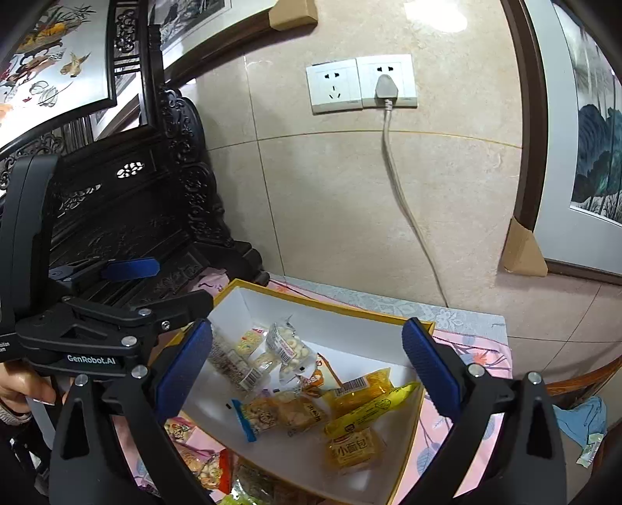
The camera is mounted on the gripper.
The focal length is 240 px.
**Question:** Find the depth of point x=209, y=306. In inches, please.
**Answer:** Roughly 5.5 inches.

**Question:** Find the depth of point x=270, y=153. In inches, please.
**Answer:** Roughly 17.0 inches.

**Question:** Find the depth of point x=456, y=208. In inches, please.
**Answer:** Roughly 13.0 inches.

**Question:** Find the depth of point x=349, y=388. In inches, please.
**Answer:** Roughly 11.0 inches.

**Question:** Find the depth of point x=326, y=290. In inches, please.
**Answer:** Roughly 20.8 inches.

